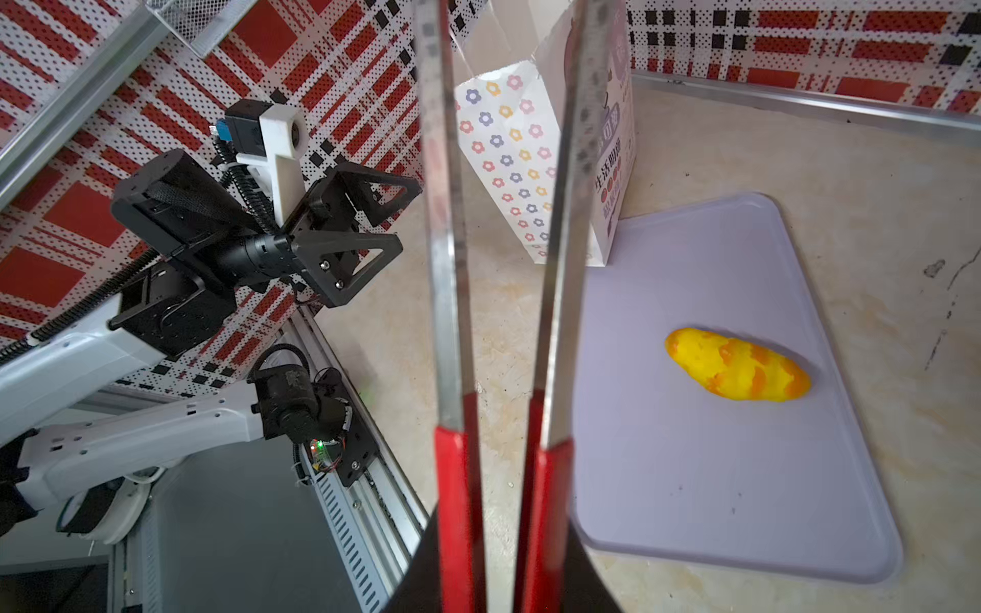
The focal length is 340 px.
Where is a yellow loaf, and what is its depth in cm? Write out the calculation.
Pixel: (737, 369)
Endpoints: (728, 398), (744, 340)
Span in the image = √((744 - 728)² + (398 - 340)²) = 60 px
Real span ≈ 5.7 cm
Depth = focal length · real span / span in the image = 340 · 5.7 / 60 = 32.3 cm
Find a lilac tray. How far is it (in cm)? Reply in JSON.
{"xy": [710, 479], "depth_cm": 34.4}
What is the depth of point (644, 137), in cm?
55.6
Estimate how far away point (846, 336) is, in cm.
34.6
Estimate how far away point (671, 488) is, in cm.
35.4
